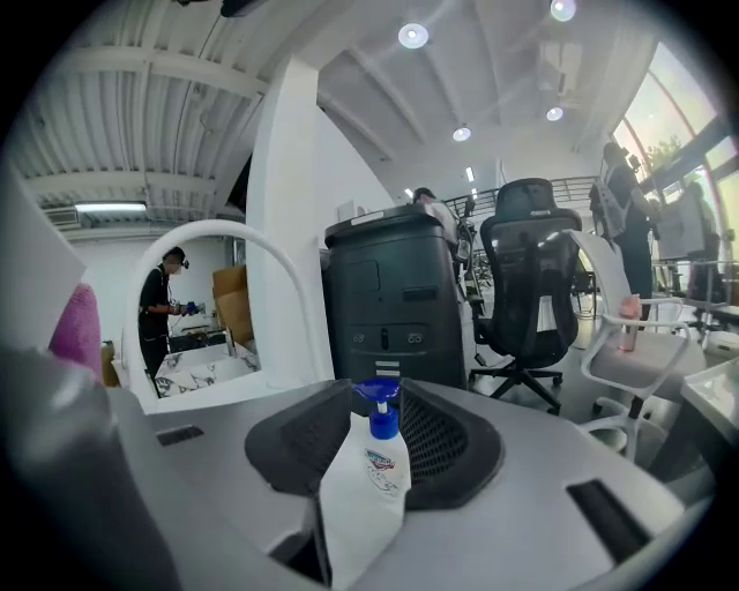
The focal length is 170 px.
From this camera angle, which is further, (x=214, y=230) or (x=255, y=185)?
(x=255, y=185)

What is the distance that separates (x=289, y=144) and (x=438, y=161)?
5816 mm

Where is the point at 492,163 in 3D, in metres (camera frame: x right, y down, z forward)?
(3.631, -3.906, 3.831)

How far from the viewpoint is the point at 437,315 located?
599mm

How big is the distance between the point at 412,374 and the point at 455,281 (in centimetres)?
40.8

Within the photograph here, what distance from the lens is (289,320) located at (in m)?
0.586

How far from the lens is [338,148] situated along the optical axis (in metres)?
2.068

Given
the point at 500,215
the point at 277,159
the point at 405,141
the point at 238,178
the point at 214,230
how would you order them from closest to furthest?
the point at 214,230 → the point at 277,159 → the point at 500,215 → the point at 238,178 → the point at 405,141

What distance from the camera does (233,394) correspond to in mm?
413

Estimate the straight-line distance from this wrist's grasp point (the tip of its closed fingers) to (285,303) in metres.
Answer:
0.557

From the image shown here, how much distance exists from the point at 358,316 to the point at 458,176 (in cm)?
605.3

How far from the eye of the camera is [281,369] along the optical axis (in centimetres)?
54.3

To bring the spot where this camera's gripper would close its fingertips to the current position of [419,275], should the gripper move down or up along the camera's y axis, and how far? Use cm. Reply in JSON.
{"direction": "up", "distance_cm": 12.1}

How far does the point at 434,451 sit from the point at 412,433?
0.073 feet

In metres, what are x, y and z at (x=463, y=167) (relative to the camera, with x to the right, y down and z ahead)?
(2.850, -3.875, 4.283)

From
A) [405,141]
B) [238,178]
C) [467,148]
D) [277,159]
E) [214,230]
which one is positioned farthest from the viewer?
[405,141]

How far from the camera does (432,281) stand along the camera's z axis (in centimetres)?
59.9

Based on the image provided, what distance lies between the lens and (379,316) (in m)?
0.664

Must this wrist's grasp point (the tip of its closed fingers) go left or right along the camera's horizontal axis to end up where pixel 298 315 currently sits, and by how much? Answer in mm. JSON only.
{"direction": "left", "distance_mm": 261}

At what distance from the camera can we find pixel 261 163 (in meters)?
0.546

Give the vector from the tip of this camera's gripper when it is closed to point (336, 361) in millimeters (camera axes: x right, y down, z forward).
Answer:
(-148, 257, 655)

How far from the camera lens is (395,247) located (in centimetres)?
63.0

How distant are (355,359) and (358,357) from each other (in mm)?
22

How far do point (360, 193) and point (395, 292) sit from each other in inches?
90.35

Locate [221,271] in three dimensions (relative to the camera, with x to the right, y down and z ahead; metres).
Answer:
(-1.216, -0.183, 1.161)

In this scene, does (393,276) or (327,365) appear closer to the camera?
(393,276)
